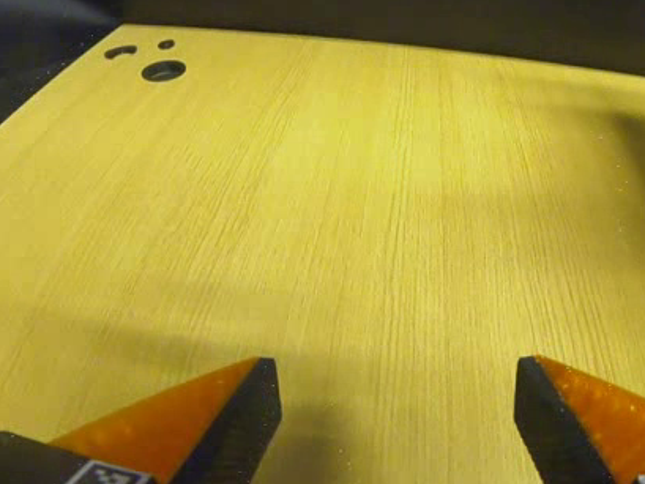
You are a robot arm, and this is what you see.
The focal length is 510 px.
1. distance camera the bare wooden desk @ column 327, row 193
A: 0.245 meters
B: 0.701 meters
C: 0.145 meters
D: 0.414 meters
D
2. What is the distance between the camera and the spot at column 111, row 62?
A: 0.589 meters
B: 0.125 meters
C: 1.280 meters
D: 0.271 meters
A
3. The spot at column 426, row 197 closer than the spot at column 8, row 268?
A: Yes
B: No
B
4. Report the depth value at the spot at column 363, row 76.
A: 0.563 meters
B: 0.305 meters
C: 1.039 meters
A
